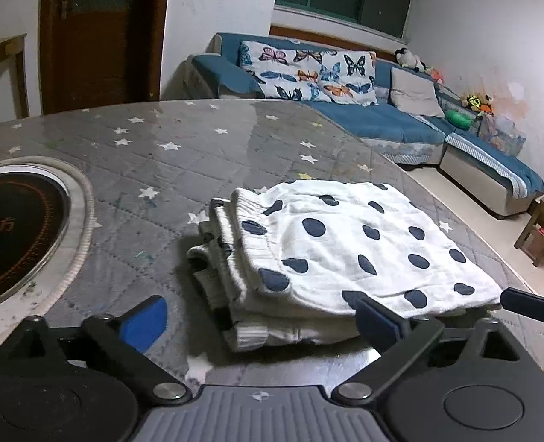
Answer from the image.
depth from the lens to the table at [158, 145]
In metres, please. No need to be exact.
0.42 metres

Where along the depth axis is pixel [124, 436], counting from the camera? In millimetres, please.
43 millimetres

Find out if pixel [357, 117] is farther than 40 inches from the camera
Yes

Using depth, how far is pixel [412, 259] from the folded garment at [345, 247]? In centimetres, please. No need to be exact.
7 centimetres

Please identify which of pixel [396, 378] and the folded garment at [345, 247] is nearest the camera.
Pixel [396, 378]

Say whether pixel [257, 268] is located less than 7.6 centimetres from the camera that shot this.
No

